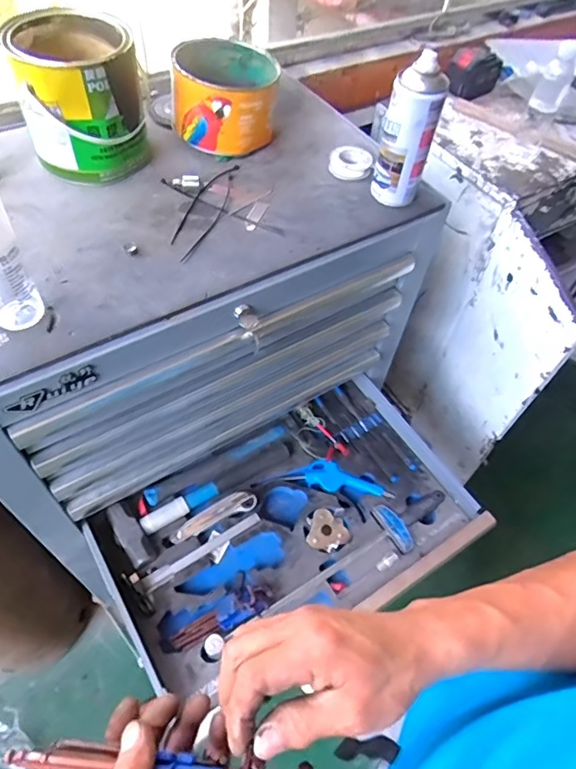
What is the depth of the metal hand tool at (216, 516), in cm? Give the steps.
Edge pixels: (170, 537), (255, 496)
True span across the line of sight ≈ 16.6 cm
Span in pixels = √((255 − 170)² + (537 − 496)²) = 94 px
Focal length ≈ 510 px
Distance from the camera = focal length × true span ÷ span in pixels = 510 × 16.6 ÷ 94 = 90.1 cm
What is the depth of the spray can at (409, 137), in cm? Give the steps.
Edge pixels: (432, 49), (383, 205)
True span across the line of sight ≈ 22.5 cm
Span in pixels = √((432 − 383)² + (205 − 49)²) = 164 px
Distance from the camera = focal length × true span ÷ span in pixels = 510 × 22.5 ÷ 164 = 70.0 cm
